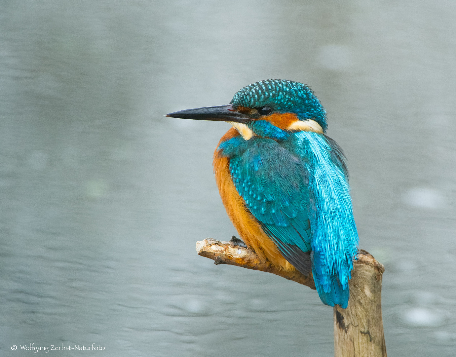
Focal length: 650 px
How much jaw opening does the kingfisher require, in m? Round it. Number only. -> 0.06
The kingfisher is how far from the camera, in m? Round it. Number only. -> 0.31
